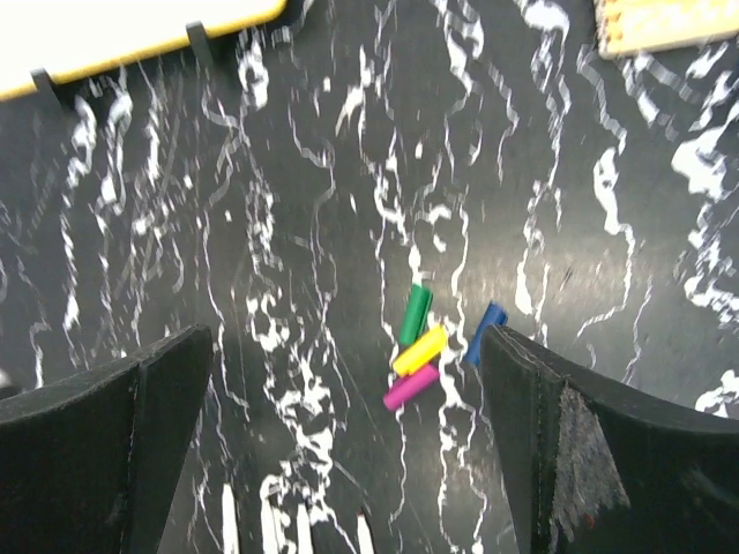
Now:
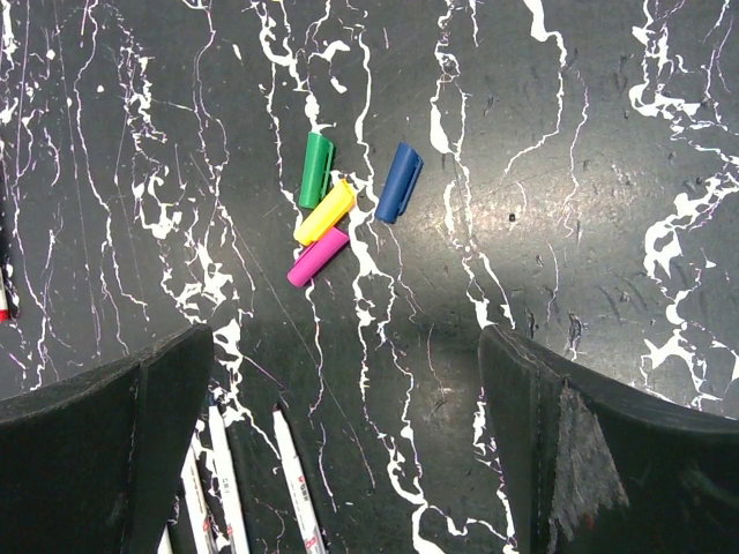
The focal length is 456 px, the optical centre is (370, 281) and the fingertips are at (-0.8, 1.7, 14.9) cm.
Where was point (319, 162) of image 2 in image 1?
[418, 306]
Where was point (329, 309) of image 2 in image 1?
[416, 432]
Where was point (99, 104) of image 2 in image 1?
[226, 228]
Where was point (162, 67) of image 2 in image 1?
[285, 207]
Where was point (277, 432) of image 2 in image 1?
[360, 535]
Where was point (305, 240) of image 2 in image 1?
[402, 372]
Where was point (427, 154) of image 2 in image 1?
[512, 312]
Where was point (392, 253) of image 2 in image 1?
[475, 390]
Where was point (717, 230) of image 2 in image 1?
out of view
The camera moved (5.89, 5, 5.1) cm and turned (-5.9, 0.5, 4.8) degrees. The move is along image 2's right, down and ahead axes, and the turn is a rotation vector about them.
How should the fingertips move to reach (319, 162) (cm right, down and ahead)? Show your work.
Same point in image 1: (418, 306)
Lens distortion: small
Corrected for the turn = (418, 306) rotated by (5.9, -0.5, -4.8) degrees = (414, 255)
Shift in x = 414 - 319 = 95 px
Pixels from centre = 414 - 370 = 44 px
Depth = (focal length × move right - pixels from centre × move ahead) / shift = (456 × 5.89 - 44 × 5.1) / 95 = (2685.84 - 224.4) / 95 = 2461.44 / 95 = 25.9 cm
Right of the camera = (x - centre x) × depth / focal length = (319 - 370) × 25.9 / 456 = -2.9 cm
Down from the camera = (y - centre y) × depth / focal length = (162 - 281) × 25.9 / 456 = -6.8 cm
From the fingertips = (right, down, depth) - fingertips = (-2.9, -6.8, 25.9) - (-0.8, 1.7, 14.9) = (-2.1, -8.5, 11.0) cm
Would the fingertips close on that exact spot? no
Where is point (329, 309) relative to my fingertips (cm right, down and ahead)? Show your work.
Same point in image 1: (416, 432)
Lens distortion: small
Corrected for the turn = (416, 432) rotated by (5.9, -0.5, -4.8) degrees = (421, 377)
Shift in x = 421 - 329 = 92 px
Pixels from centre = 421 - 370 = 51 px
Depth = (focal length × move right - pixels from centre × move ahead) / shift = (456 × 5.89 - 51 × 5.1) / 92 = (2685.84 - 260.1) / 92 = 2425.74 / 92 = 26.4 cm
Right of the camera = (x - centre x) × depth / focal length = (329 - 370) × 26.4 / 456 = -2.4 cm
Down from the camera = (y - centre y) × depth / focal length = (309 - 281) × 26.4 / 456 = 1.6 cm
From the fingertips = (right, down, depth) - fingertips = (-2.4, 1.6, 26.4) - (-0.8, 1.7, 14.9) = (-1.6, -0.1, 11.5) cm
Would the fingertips close on that exact spot? no
